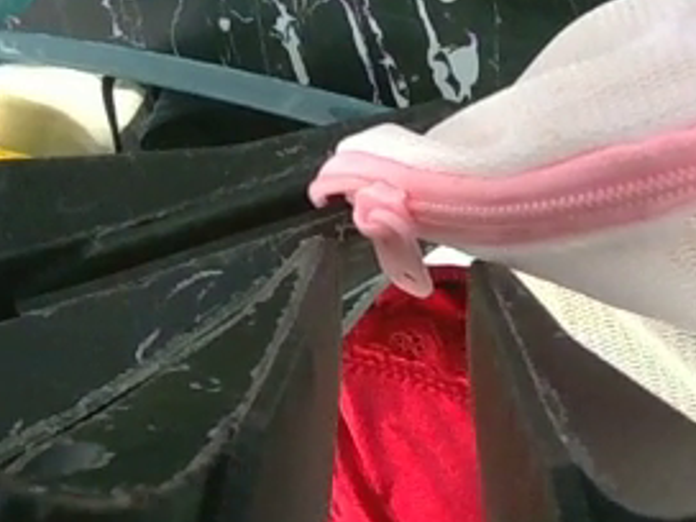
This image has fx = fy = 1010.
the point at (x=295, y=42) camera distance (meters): 0.40
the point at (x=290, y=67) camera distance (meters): 0.41
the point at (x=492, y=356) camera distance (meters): 0.11
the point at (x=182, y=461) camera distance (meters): 0.08
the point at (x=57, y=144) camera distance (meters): 0.44
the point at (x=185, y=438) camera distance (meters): 0.08
